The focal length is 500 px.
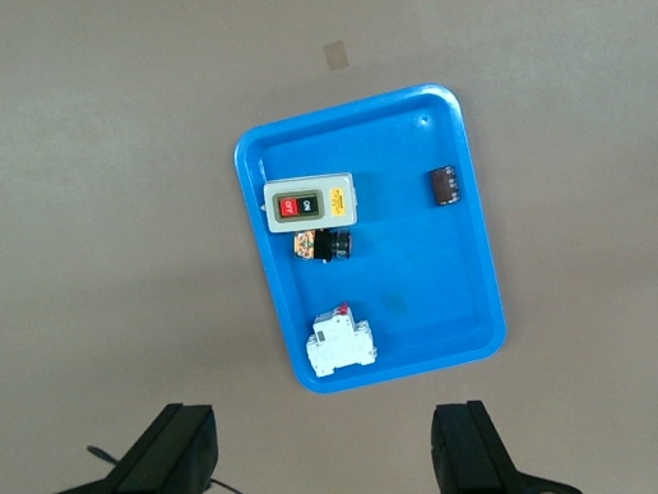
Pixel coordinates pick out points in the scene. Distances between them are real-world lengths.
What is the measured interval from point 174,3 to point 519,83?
40.7 centimetres

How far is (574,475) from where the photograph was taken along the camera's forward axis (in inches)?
25.22

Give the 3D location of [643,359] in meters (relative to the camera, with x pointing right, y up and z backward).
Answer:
(0.399, -0.143, -0.603)

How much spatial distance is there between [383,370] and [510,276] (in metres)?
0.195

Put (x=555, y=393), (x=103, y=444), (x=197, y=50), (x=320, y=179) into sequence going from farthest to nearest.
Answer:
1. (x=103, y=444)
2. (x=555, y=393)
3. (x=197, y=50)
4. (x=320, y=179)

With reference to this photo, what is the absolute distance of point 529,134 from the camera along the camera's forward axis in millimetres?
564

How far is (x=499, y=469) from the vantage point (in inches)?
5.75

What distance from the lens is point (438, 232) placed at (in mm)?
593

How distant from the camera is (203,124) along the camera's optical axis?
593 mm

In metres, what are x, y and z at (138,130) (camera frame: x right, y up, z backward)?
(-0.228, 0.139, -0.601)

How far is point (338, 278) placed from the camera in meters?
0.615

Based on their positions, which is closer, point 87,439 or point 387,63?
point 387,63

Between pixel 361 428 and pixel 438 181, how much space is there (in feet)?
1.103

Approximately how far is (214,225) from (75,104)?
0.712 feet

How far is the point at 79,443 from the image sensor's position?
2.256 ft

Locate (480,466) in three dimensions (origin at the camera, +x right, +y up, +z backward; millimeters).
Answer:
(46, -67, -148)

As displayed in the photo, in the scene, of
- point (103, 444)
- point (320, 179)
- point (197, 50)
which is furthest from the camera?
point (103, 444)

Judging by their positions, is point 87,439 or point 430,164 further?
point 87,439

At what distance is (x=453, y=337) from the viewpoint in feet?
2.007

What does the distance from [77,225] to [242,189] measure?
22.3 cm

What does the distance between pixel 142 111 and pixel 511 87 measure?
435 mm

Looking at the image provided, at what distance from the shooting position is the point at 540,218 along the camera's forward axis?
1.906 ft

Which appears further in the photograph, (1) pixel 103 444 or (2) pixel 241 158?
(1) pixel 103 444
